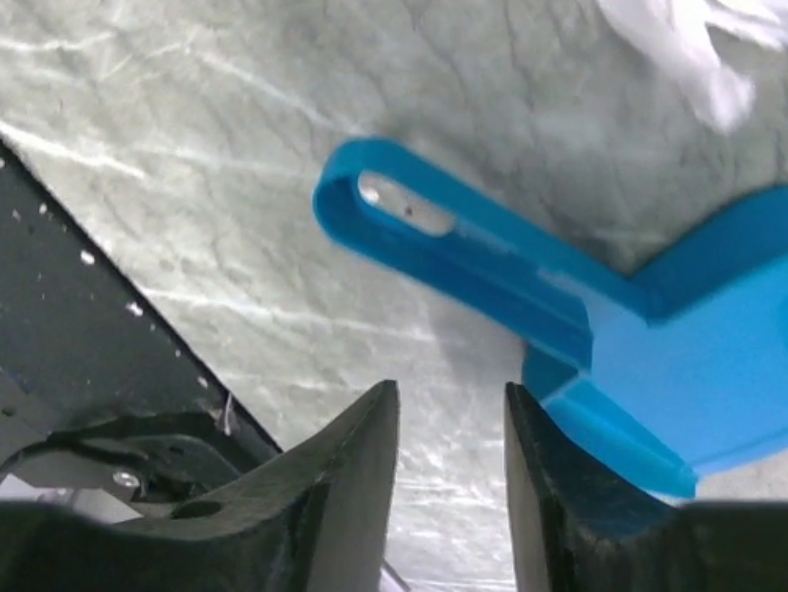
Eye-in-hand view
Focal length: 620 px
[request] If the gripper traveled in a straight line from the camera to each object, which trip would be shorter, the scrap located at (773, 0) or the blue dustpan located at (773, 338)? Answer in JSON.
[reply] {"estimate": "the scrap"}
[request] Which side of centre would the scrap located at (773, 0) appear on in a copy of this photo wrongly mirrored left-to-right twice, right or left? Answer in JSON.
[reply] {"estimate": "right"}
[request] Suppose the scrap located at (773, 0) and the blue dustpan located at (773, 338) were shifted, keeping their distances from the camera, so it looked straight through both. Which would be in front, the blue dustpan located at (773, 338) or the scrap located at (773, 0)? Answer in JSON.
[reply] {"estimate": "the scrap"}
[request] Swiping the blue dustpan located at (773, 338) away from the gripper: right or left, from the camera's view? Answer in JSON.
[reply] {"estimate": "right"}
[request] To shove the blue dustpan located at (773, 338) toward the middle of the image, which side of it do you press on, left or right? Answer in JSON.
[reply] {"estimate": "right"}
